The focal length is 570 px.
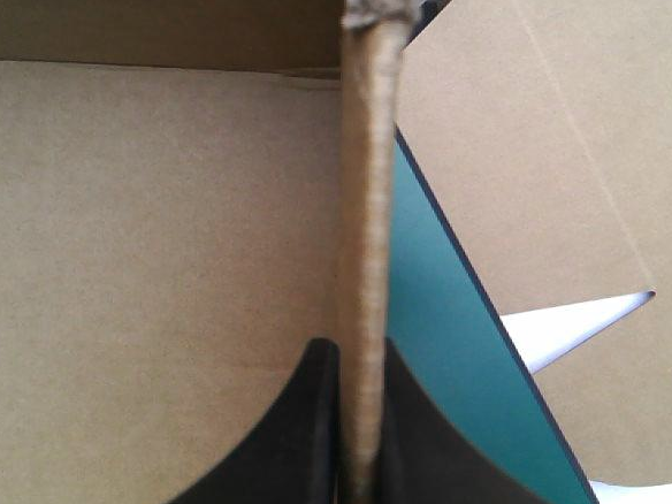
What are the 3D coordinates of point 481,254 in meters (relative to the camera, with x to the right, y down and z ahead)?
(0.070, 0.001, 0.274)

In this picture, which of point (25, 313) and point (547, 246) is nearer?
point (25, 313)

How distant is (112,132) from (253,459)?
148 millimetres

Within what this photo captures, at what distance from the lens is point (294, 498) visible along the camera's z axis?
67 mm

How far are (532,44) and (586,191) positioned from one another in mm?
76

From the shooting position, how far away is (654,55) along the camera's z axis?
0.892 feet

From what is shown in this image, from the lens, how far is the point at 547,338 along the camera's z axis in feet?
0.91

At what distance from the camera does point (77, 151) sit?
191mm

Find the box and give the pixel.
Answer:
[367, 211]

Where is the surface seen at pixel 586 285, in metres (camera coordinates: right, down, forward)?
(0.122, 0.016, 0.278)

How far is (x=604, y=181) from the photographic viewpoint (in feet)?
0.90

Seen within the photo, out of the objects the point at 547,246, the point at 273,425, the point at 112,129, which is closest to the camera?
the point at 273,425

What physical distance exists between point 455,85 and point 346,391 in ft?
0.69

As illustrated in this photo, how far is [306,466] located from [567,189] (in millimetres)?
239

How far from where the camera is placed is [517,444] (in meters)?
0.21

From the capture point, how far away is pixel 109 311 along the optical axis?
0.640 feet

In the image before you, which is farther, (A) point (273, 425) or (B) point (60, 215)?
(B) point (60, 215)

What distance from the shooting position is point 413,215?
0.666ft
